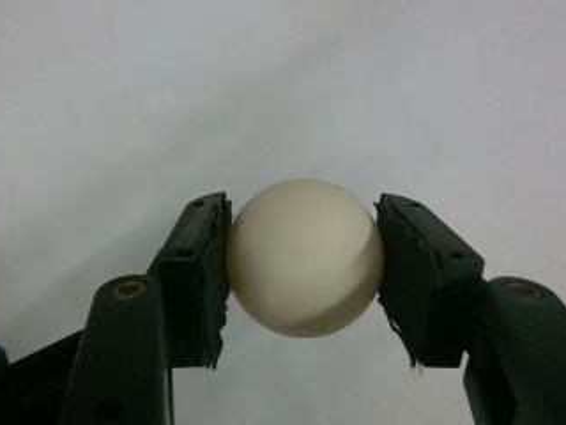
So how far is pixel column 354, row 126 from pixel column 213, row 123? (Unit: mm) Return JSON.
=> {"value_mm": 75}
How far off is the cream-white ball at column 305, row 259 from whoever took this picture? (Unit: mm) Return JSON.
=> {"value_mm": 81}
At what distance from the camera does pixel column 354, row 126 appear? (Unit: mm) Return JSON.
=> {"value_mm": 205}
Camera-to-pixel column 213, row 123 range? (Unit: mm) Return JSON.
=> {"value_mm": 201}
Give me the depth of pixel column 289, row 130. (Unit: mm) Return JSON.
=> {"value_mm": 203}
